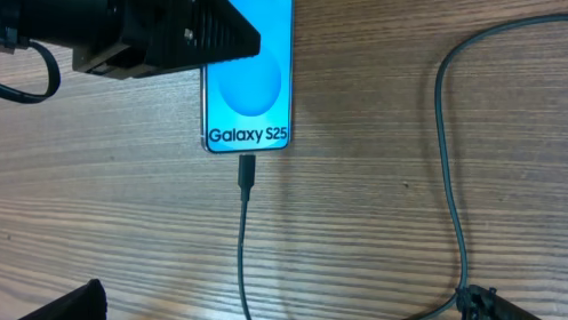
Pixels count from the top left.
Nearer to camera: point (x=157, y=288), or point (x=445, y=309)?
point (x=445, y=309)
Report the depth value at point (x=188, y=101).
about 31.6 centimeters
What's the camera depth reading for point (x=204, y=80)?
about 28.9 centimeters
